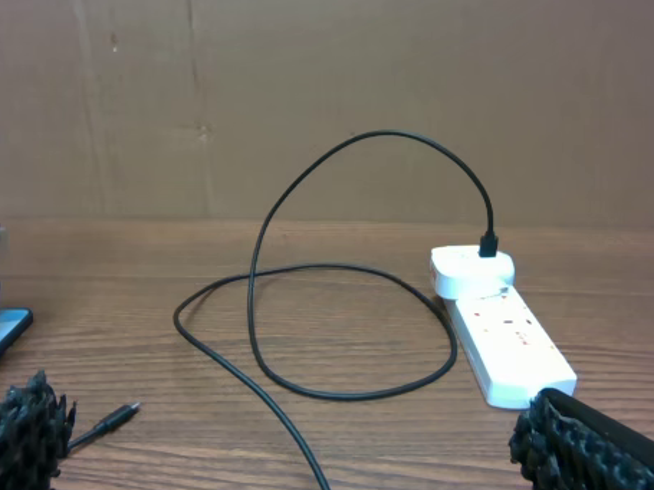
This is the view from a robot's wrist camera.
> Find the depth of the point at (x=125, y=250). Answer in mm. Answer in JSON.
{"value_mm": 551}
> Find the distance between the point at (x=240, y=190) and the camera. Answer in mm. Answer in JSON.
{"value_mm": 617}
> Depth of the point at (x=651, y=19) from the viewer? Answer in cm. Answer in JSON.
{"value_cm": 50.8}
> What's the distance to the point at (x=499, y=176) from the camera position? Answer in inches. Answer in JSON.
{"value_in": 23.4}
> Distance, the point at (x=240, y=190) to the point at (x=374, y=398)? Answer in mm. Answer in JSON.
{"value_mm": 362}
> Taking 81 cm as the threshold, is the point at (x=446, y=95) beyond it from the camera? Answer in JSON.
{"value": false}
